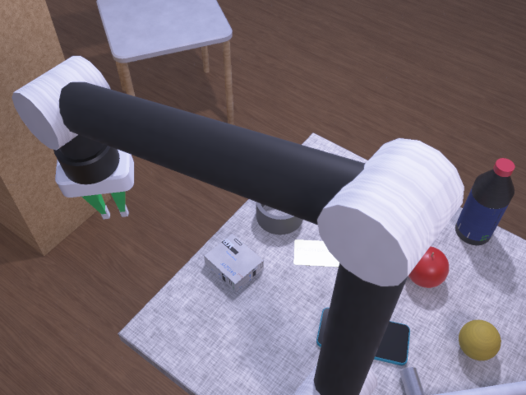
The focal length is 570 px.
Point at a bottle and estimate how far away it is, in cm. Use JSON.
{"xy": [486, 203], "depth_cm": 96.6}
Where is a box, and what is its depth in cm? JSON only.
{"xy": [233, 262], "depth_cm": 100.0}
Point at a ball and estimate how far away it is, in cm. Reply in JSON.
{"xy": [479, 340], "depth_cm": 87.5}
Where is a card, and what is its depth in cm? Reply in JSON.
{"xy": [313, 253], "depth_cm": 104.3}
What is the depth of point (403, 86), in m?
2.583
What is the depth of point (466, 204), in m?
1.017
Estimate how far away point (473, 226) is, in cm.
101.9
